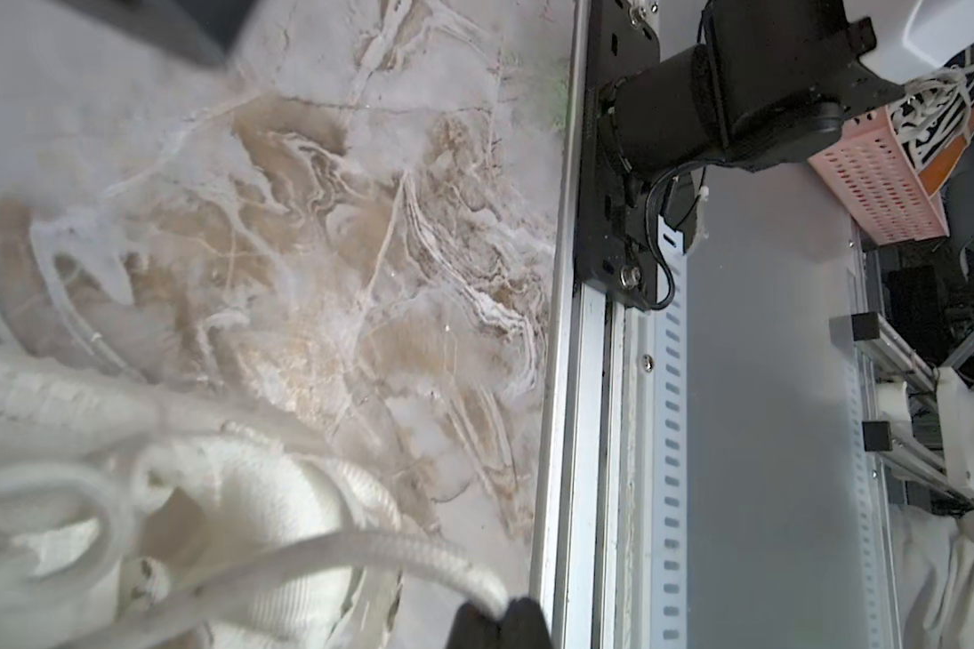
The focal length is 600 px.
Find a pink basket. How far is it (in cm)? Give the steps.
Pixel: (862, 164)
Opposite edges: (847, 209), (912, 168)
Apparent size = sqrt((912 - 847)^2 + (209 - 168)^2) = 77 px
Actual size: about 8.3 cm
Distance from the camera = focal length * actual size / apparent size = 600 * 8.3 / 77 = 64.7 cm
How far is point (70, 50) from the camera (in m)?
0.175
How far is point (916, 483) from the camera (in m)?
0.777
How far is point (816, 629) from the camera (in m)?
0.474
